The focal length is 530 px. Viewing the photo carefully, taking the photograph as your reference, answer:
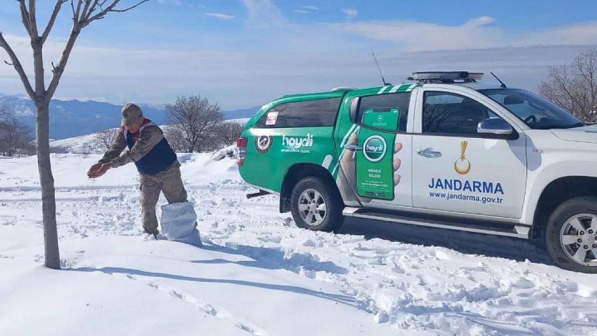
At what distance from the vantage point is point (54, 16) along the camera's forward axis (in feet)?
14.2

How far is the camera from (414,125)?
6100mm

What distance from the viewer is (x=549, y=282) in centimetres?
487

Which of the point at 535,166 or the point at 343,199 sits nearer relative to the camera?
the point at 535,166

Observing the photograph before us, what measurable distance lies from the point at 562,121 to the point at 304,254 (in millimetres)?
3134

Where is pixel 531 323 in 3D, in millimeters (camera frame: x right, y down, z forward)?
(1731, 1159, 3975)

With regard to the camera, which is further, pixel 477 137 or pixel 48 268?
pixel 477 137

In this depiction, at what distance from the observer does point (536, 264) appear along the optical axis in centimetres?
547

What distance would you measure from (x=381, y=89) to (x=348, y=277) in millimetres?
2613

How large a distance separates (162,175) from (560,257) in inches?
164

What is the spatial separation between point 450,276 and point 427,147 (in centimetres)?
150

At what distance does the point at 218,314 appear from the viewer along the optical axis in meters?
3.73

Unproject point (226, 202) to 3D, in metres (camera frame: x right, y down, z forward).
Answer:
(-1.29, 0.61, 9.57)

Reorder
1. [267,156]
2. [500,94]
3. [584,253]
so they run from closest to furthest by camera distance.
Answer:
[584,253]
[500,94]
[267,156]

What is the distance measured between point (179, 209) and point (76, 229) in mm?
2038

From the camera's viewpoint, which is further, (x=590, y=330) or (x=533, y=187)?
(x=533, y=187)

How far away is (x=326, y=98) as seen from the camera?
7.04m

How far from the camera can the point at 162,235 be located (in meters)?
6.02

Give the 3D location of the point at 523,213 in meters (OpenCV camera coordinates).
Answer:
(2.25, 0.46, 5.33)

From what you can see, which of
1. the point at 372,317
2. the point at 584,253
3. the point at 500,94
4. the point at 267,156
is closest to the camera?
the point at 372,317

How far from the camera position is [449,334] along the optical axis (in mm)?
3634

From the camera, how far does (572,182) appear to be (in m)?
5.19

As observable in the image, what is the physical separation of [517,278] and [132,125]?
4.16 meters
